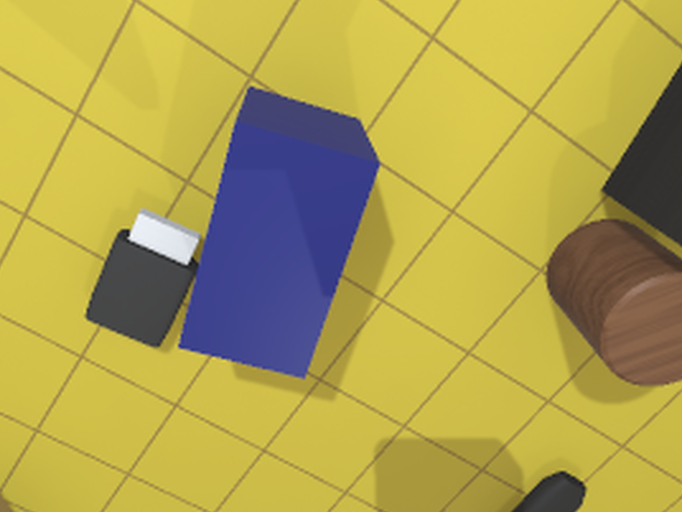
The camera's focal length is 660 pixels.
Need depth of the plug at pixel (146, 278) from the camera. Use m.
Maybe 0.184 m.

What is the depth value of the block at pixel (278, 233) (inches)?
The camera is 5.6 in from the block at pixel (278, 233).

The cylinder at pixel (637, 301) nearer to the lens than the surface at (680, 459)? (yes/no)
Yes

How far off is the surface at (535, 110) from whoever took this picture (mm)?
I'd say 184 mm.

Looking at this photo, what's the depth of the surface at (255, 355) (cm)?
About 15.3 cm.

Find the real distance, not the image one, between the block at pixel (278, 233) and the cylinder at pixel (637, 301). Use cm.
Roughly 8.7 cm in a straight line.

